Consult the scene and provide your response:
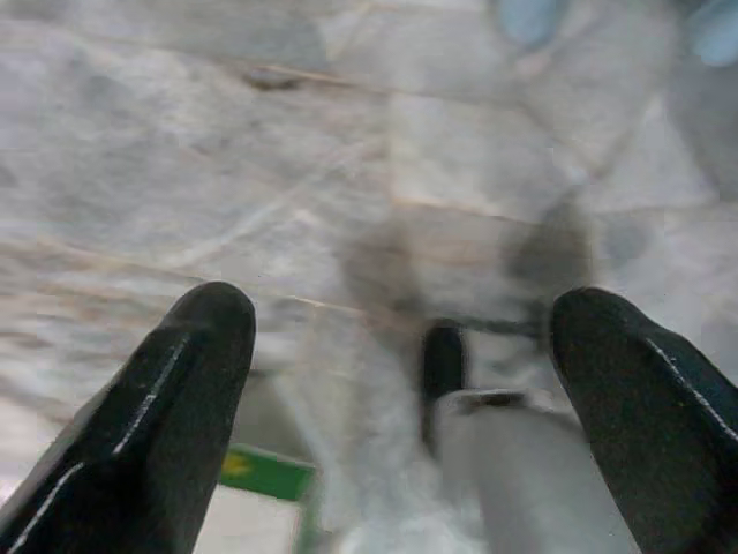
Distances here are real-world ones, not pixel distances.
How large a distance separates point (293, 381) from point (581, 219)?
46.9 centimetres

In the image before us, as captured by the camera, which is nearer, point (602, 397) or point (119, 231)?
point (602, 397)

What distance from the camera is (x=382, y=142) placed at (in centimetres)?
67.4

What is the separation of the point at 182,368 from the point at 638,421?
70 millimetres

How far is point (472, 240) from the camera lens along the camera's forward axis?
663mm

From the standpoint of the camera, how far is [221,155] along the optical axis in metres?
0.69

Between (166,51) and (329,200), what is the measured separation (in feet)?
1.24

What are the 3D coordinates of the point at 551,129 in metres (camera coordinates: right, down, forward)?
(0.258, -0.210, 0.670)

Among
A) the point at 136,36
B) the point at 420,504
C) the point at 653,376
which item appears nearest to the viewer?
the point at 653,376

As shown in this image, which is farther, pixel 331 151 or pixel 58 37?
pixel 58 37

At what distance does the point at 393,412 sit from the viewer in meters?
0.65

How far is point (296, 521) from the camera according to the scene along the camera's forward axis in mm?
505

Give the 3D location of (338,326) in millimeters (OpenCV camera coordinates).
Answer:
(-48, 71, 666)

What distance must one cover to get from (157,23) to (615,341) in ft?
2.97

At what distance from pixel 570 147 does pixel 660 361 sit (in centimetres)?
67.5

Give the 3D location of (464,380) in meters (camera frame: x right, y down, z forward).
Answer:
(0.124, 0.141, 0.632)

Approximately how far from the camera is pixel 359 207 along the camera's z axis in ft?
2.20

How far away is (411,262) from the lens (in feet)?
2.18

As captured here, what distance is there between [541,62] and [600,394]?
28.20 inches

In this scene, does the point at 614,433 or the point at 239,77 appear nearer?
the point at 614,433

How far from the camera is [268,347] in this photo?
2.197 ft

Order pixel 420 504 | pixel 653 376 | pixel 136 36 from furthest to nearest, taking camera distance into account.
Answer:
pixel 136 36, pixel 420 504, pixel 653 376

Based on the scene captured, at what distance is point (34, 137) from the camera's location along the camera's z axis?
757 mm
